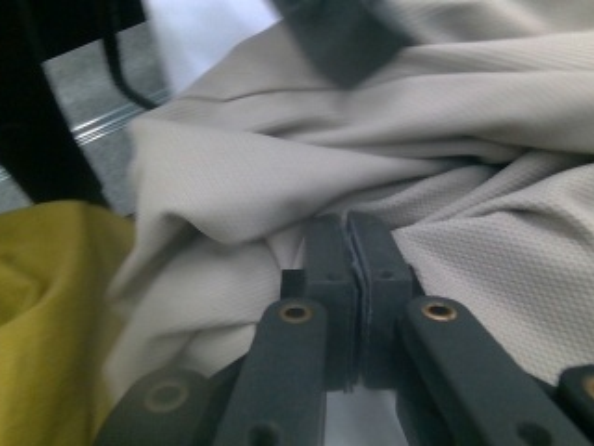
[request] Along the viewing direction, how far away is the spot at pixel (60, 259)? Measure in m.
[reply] 0.214 meters
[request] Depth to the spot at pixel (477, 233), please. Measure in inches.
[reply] 3.7 inches
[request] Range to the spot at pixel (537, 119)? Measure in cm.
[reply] 9.7 centimeters
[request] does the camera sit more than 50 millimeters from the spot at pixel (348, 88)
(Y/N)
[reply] Y
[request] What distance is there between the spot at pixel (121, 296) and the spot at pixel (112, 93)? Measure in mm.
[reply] 1408 millimeters
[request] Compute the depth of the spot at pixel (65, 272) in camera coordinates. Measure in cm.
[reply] 19.6 centimeters
